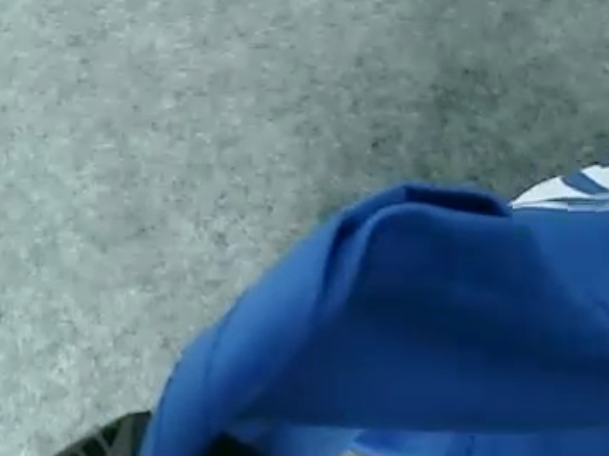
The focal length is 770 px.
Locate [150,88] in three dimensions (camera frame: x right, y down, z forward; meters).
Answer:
(-0.065, -0.059, 0.331)

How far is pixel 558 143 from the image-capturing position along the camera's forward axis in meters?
0.301

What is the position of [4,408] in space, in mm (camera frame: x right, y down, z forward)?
(-128, 77, 317)

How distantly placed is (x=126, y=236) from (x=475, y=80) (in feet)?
0.492

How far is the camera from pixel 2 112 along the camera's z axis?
34.1cm

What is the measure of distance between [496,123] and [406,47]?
0.046 meters

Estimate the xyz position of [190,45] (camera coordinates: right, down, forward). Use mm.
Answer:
(-48, -76, 332)

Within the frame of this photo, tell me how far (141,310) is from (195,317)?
2.3 cm

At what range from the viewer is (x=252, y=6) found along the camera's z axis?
0.331 metres

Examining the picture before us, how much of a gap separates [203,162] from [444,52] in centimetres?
10.2

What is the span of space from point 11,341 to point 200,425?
230 mm

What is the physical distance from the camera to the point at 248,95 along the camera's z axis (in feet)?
1.062

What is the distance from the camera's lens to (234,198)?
31.7cm

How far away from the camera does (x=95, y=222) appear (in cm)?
32.4

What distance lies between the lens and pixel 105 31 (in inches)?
13.36

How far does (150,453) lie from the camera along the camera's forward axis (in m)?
0.119

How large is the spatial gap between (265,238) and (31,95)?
4.96 inches

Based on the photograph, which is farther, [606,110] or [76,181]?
[76,181]

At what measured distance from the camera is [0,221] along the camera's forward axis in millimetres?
332
